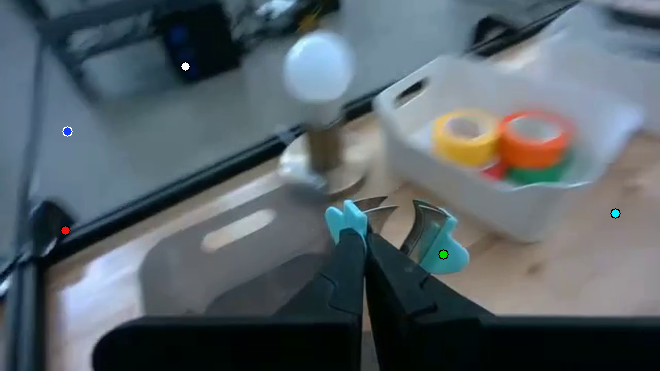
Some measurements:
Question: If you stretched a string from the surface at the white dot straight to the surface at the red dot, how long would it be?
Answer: 2040 mm.

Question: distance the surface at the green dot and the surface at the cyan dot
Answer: 351 mm.

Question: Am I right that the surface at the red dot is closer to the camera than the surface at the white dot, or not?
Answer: Yes.

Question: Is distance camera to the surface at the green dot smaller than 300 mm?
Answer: Yes.

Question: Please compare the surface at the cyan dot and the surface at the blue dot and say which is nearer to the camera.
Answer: The surface at the cyan dot.

